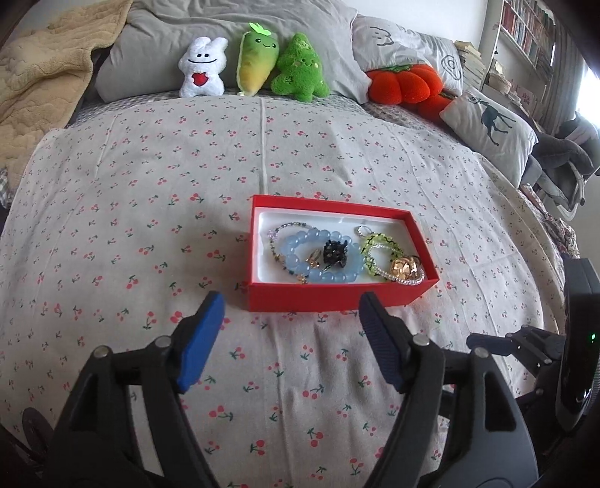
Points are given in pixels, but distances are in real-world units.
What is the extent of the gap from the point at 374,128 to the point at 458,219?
0.832 feet

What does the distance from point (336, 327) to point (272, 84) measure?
0.567 metres

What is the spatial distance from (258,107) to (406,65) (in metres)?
0.715

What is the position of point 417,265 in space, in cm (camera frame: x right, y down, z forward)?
(12.8, 2.9, 20.5)

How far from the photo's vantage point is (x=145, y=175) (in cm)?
27.4

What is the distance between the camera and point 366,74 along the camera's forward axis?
694mm

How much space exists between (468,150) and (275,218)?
0.630m

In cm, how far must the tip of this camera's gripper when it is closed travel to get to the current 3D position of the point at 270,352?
7.5

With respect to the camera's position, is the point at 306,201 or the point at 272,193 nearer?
the point at 306,201

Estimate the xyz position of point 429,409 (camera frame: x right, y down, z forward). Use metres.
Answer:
(0.038, 0.046, 0.040)

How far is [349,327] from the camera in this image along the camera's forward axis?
19.8 centimetres

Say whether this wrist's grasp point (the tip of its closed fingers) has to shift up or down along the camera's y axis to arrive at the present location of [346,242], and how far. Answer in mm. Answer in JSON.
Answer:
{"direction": "up", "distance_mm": 29}

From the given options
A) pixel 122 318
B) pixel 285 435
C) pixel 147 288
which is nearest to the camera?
pixel 285 435

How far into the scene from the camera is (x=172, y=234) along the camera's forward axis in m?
0.228

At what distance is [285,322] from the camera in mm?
194

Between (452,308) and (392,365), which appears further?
(452,308)

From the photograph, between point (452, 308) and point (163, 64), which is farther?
point (163, 64)

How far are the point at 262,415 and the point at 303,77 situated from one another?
25.26 inches

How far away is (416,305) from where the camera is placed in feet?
0.736

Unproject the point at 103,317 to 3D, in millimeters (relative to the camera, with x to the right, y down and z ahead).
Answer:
(-173, 75, 152)

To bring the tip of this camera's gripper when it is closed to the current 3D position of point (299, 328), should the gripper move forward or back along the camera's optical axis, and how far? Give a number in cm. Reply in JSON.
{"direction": "forward", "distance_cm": 6.1}

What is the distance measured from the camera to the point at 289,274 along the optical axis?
0.620 feet

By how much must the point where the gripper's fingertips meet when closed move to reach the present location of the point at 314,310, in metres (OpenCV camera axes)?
(0.023, 0.032, 0.070)

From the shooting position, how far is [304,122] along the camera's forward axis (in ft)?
1.263

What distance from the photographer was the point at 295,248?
0.674 ft

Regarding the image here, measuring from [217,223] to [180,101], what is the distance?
0.308 meters

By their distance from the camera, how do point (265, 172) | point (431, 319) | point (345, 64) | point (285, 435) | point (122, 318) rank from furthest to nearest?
1. point (345, 64)
2. point (265, 172)
3. point (431, 319)
4. point (122, 318)
5. point (285, 435)
